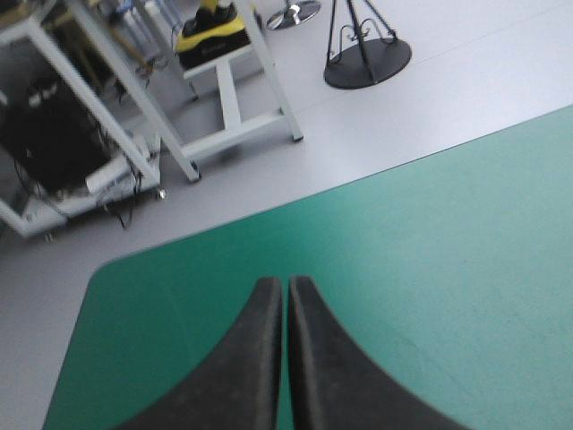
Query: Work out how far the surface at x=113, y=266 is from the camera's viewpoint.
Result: 67.3 cm.
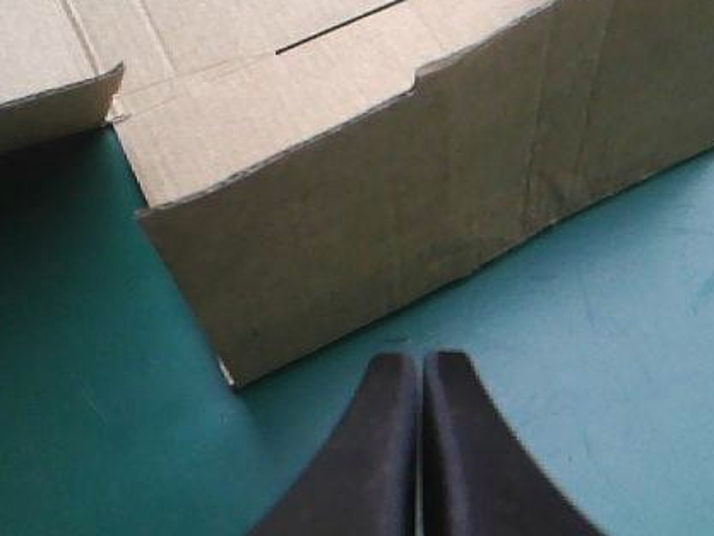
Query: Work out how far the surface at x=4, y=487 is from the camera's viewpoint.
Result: 24.4 cm.
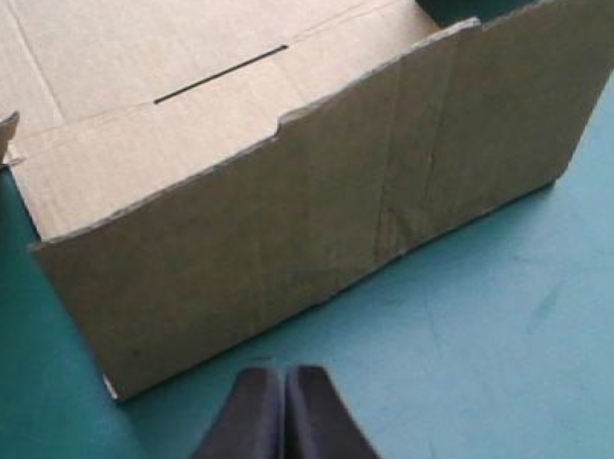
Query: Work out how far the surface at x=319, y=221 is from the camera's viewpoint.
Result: 21.2 cm.
